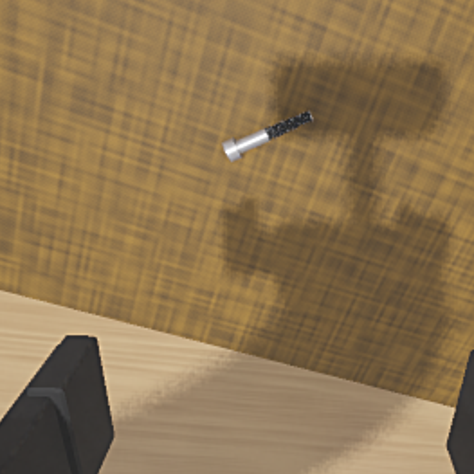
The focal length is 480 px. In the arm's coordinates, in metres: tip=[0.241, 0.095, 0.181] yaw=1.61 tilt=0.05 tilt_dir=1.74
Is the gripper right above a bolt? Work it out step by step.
Bolt: pixel (262, 136)
Where the gripper would land: (277, 153)
Error right in the picture ≈ -0.009 m
Error up in the picture ≈ 0.012 m
Picture right, in the arm's axes = (cos(yaw), sin(yaw)) = (cos(1.61), sin(1.61)) = (-0.039, 0.999)
Picture up, in the arm's axes = (-sin(yaw), cos(yaw)) = (-0.999, -0.039)
Move = error right × picture right + error up × picture up = -0.009 × (-0.039, 0.999) + 0.012 × (-0.999, -0.039) = (-0.012, -0.009) m
Target = tip + move = (0.241, 0.095) + (-0.012, -0.009) = (0.229, 0.086) m
Length of the move = √((-0.012)² + (-0.009)²) = 0.015 m
Lined up (within 0.02 m)? 0.015 < 0.02, so yes
